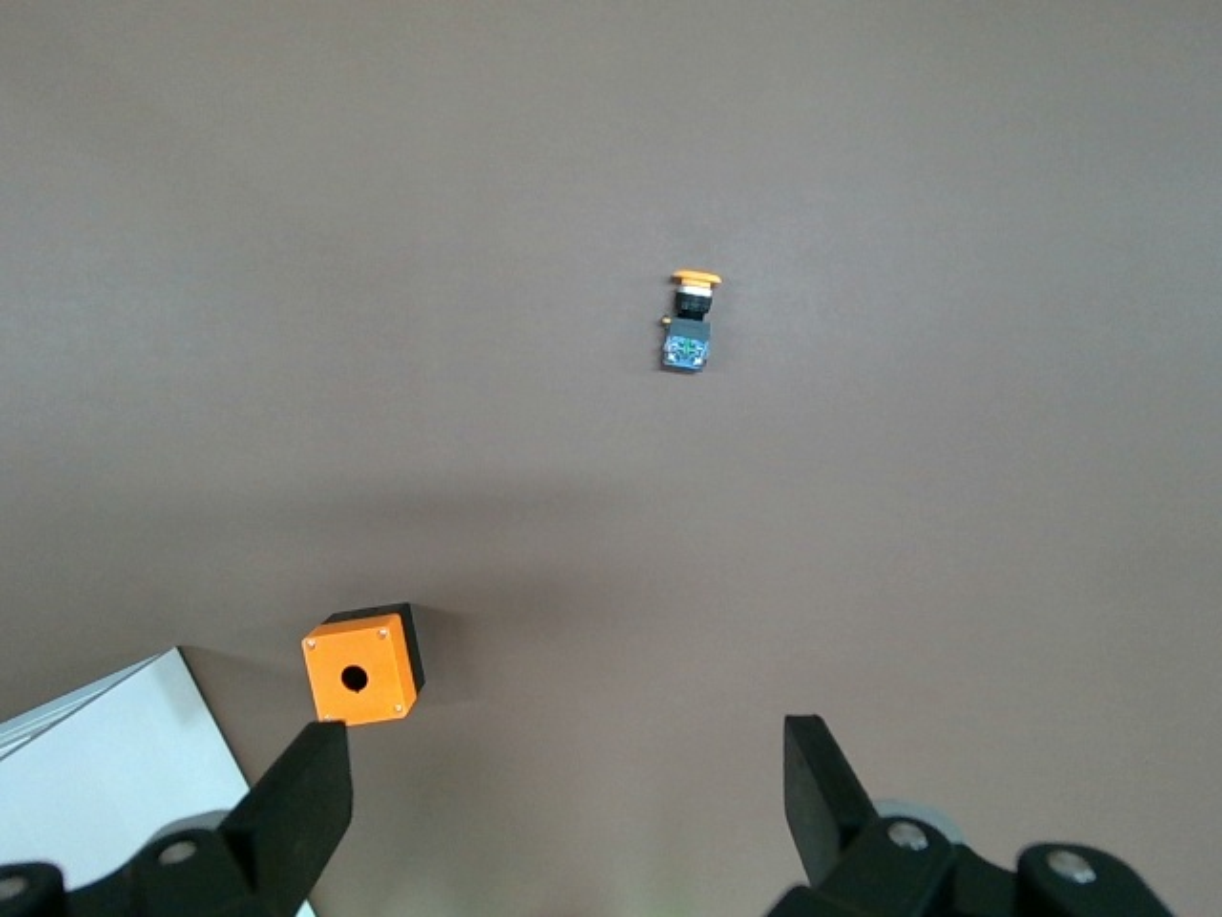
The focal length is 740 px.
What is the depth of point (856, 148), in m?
0.596
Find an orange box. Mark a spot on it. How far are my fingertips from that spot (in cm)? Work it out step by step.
Where the fingertips would meet: at (566, 730), depth ~ 16.4 cm
Orange box: at (363, 654), depth ~ 58.6 cm
Ahead = object depth - fingertip depth = 58.6 - 16.4 = 42.2 cm
Right of the fingertips ~ -18.9 cm
Down from the fingertips ~ 9.4 cm
Total distance = sqrt(ahead**2 + right**2 + down**2) = sqrt(42.2**2 + (-18.9)**2 + 9.4**2) = 47.2 cm
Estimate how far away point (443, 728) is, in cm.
66.1
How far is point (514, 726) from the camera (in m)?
0.661
